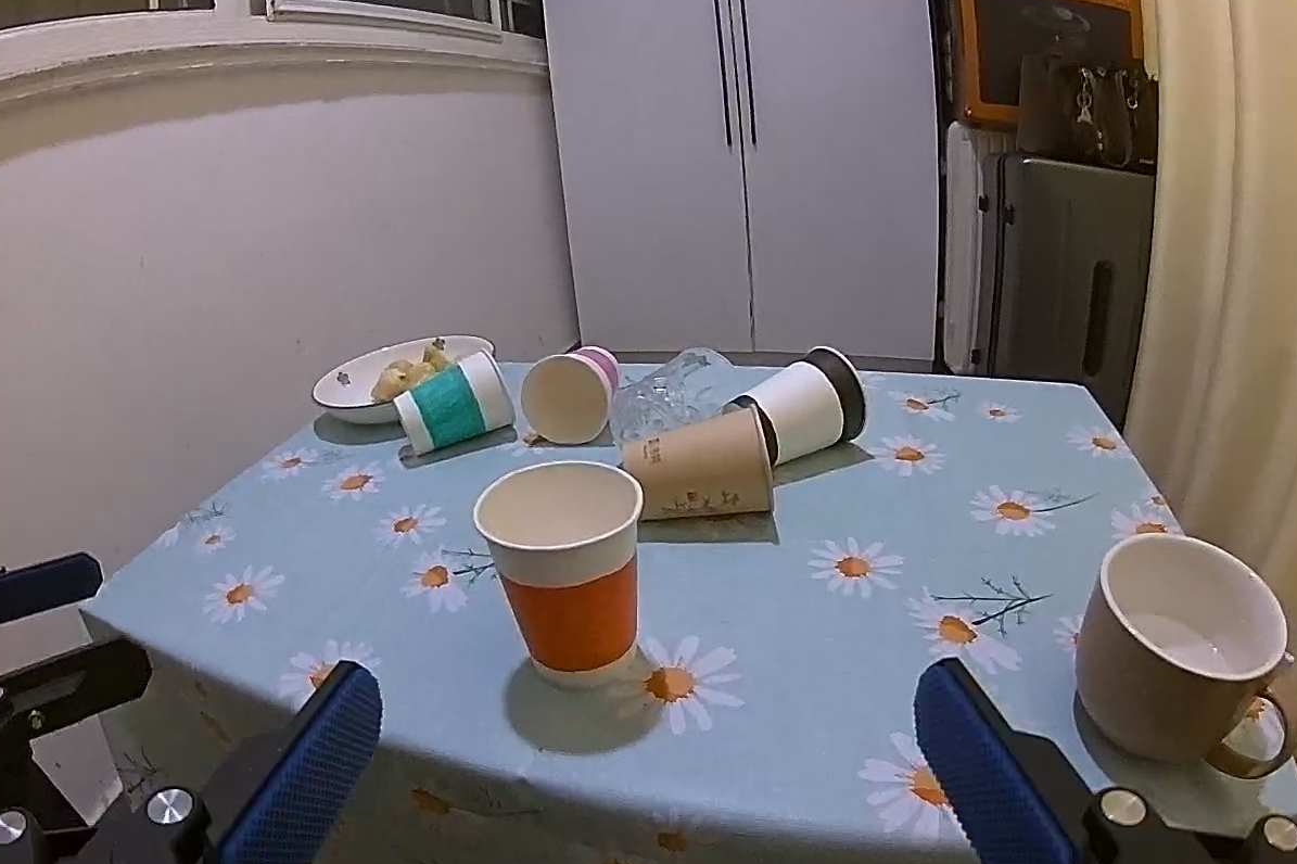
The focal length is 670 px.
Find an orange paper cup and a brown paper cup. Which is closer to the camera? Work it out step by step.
Orange paper cup: at (582, 638), depth ≈ 29.2 cm
Brown paper cup: at (708, 467), depth ≈ 39.8 cm
Depths: 29.2 < 39.8
Answer: orange paper cup
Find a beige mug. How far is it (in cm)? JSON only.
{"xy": [1184, 634], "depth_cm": 24.3}
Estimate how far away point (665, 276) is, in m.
1.763
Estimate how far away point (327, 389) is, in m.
0.668
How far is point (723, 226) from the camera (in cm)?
165.0
